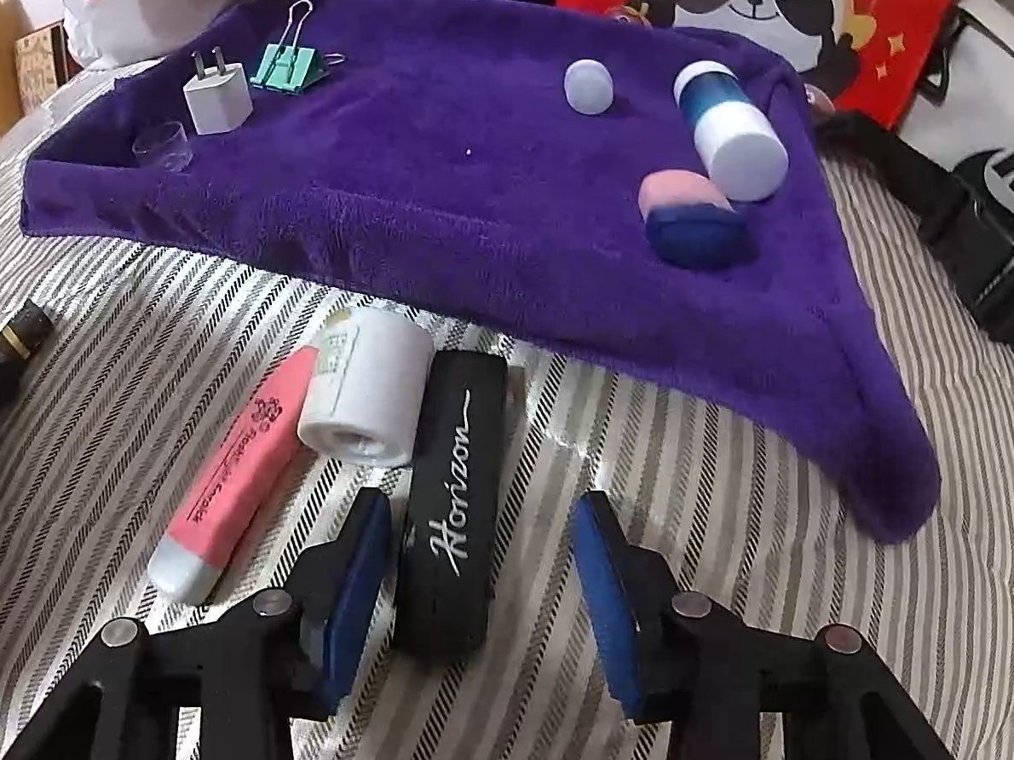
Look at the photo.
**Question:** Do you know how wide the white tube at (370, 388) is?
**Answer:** 2.7 cm

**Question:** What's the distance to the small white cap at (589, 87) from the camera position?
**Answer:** 21.7 cm

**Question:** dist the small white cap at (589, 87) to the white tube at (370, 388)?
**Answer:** 18.5 cm

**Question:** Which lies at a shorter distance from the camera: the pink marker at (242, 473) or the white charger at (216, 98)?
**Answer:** The pink marker

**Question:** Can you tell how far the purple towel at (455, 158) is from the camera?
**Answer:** 20.2 cm

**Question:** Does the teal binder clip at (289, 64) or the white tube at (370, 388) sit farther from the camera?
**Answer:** The teal binder clip

